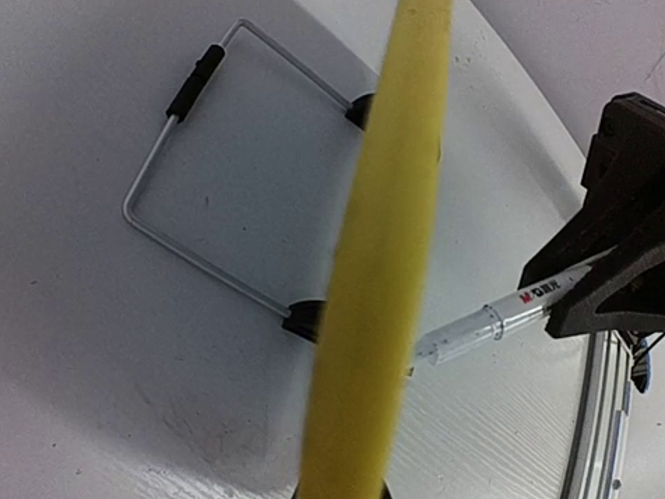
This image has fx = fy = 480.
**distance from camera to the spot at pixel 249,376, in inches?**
8.8 inches.

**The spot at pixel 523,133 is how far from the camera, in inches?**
19.6 inches.

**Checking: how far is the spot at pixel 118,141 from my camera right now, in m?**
0.218 meters.

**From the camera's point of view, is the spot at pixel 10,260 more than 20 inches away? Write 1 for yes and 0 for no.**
0

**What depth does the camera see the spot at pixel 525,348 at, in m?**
0.373 meters.

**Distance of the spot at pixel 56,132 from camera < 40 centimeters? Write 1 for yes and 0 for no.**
1

